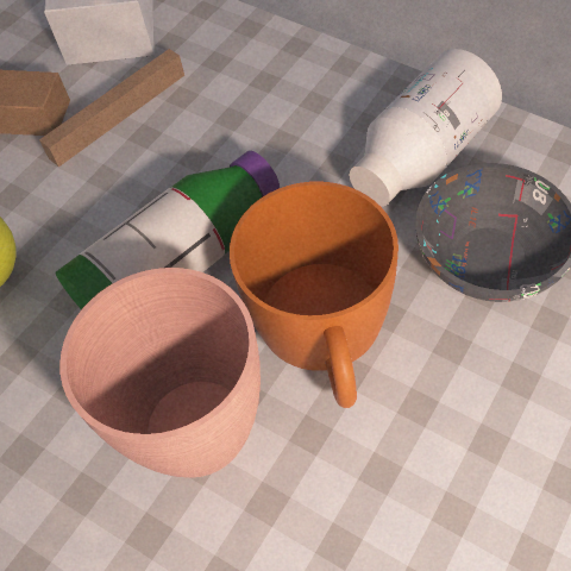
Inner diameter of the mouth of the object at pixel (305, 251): 79 millimeters
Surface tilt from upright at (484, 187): 32°
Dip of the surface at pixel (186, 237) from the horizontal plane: 42°
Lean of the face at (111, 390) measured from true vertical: 10°
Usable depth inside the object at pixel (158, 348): 87 millimeters
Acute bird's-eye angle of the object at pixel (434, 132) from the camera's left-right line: 50°
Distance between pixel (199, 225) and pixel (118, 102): 145 millimeters
